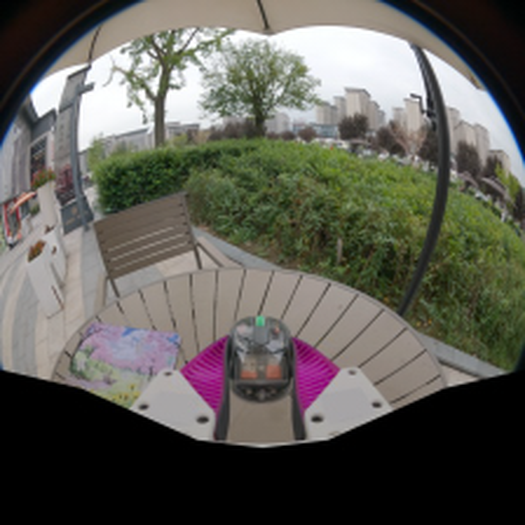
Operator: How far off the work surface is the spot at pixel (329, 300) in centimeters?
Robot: Around 0.0 cm.
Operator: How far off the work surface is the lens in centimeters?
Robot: Around 31.6 cm.
